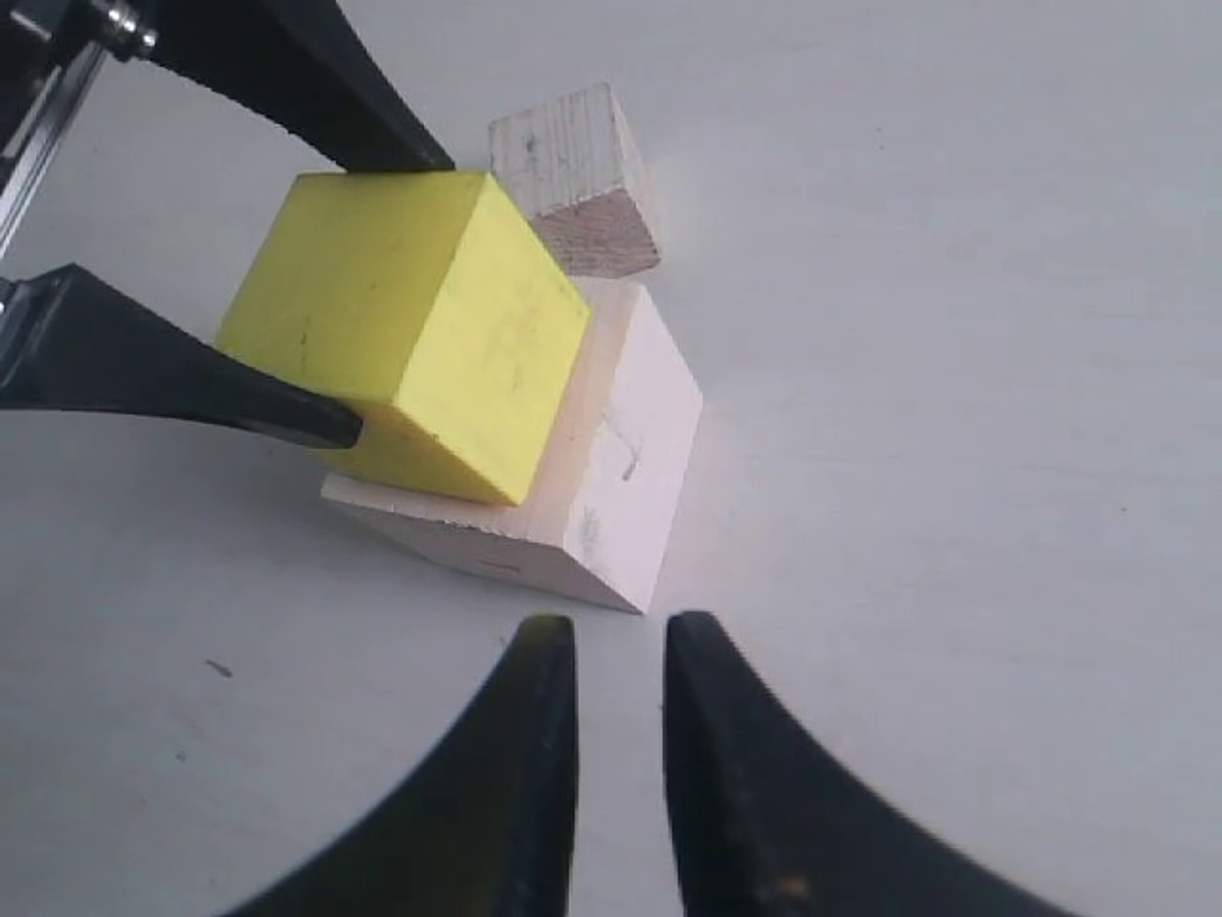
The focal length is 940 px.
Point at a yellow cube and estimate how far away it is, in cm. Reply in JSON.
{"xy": [405, 297], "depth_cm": 20.6}
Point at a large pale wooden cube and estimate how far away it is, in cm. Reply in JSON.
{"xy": [587, 535], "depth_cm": 25.9}
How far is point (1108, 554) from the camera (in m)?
0.274
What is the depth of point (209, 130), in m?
0.501
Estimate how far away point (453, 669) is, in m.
0.330
